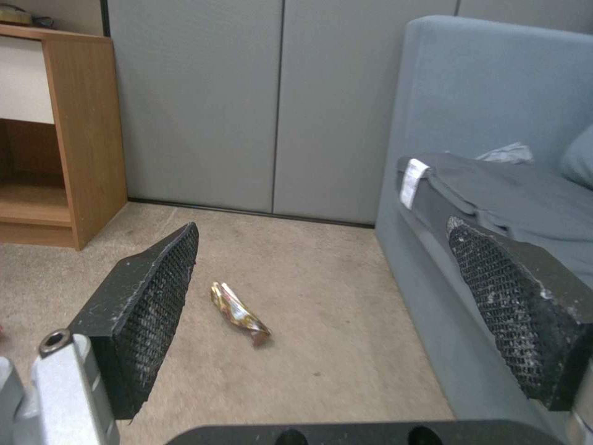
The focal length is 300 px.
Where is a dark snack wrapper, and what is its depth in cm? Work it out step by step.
Pixel: (238, 313)
Edge pixels: (212, 285), (264, 342)
Size in the image = √((264 − 212)² + (342 − 285)²) = 77 px
True size ≈ 17.4 cm
Distance from the camera = focal length × true size / size in the image = 300 × 17.4 / 77 = 67.8 cm
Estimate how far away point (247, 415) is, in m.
0.539
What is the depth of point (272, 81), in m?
0.937
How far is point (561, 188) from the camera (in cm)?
60.4
